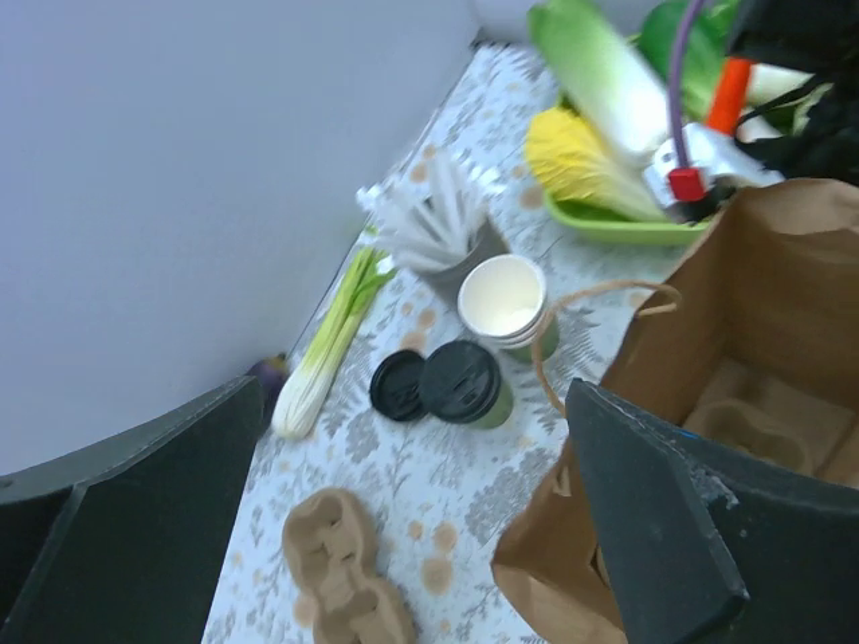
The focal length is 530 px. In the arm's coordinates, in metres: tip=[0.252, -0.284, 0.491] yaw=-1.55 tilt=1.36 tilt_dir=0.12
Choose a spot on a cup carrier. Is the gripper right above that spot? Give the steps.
Cup carrier: pixel (752, 431)
Where the gripper would land: (606, 531)
Offset right in the image ≈ 0.144 m
Offset up in the image ≈ 0.076 m
Image right, in the arm's axes = (cos(yaw), sin(yaw)) = (cos(-1.55), sin(-1.55)) = (0.021, -1.000)
Image up, in the arm's axes = (-sin(yaw), cos(yaw)) = (1.000, 0.021)
Move = offset right × image right + offset up × image up = 0.144 × (0.021, -1.000) + 0.076 × (1.000, 0.021) = (0.079, -0.142) m
Goal = tip + move = (0.252, -0.284) + (0.079, -0.142) = (0.331, -0.426) m
Length of the move = √(0.079² + (-0.142)²) = 0.162 m
Lined up (within 0.02 m)? 0.162 ≥ 0.02, so no
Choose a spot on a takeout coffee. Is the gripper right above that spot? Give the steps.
Takeout coffee: pixel (466, 385)
Where the gripper would land: (606, 531)
Offset right in the image ≈ -0.105 m
Offset up in the image ≈ 0.133 m
Image right, in the arm's axes = (cos(yaw), sin(yaw)) = (cos(-1.55), sin(-1.55)) = (0.021, -1.000)
Image up, in the arm's axes = (-sin(yaw), cos(yaw)) = (1.000, 0.021)
Move = offset right × image right + offset up × image up = -0.105 × (0.021, -1.000) + 0.133 × (1.000, 0.021) = (0.131, 0.108) m
Goal = tip + move = (0.252, -0.284) + (0.131, 0.108) = (0.383, -0.176) m
Length of the move = √(0.131² + 0.108²) = 0.170 m
Lined up (within 0.02 m)? 0.170 ≥ 0.02, so no
